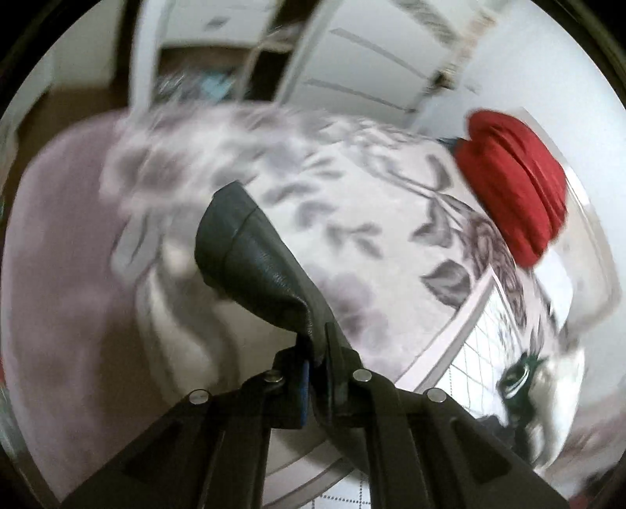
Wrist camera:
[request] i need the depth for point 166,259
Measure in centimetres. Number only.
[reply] 23.8
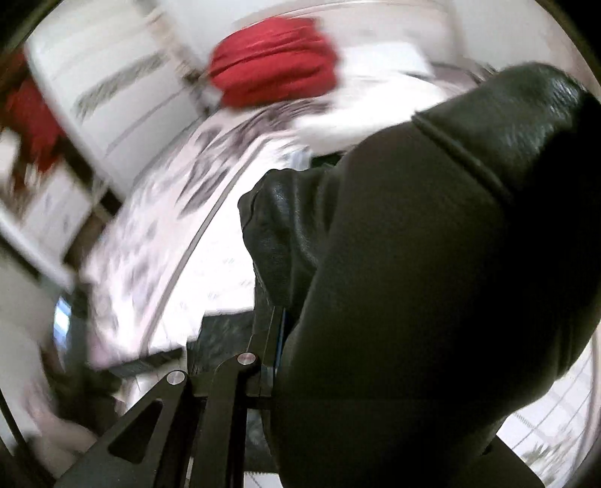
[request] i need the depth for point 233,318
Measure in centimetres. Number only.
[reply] 30.0
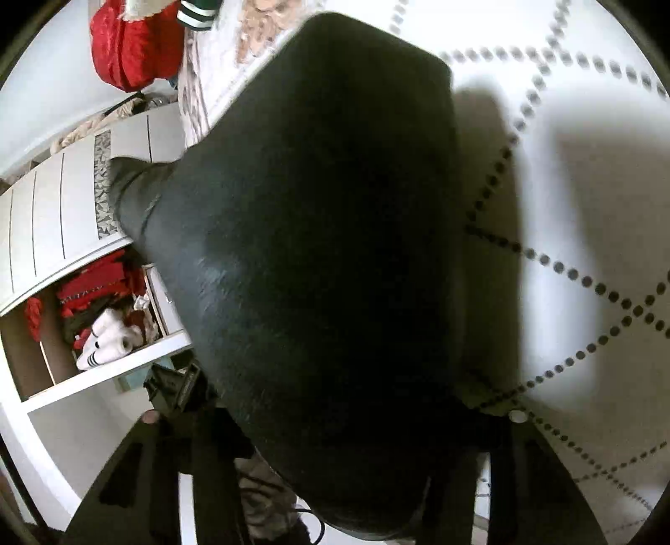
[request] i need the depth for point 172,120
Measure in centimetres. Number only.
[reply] 126.5
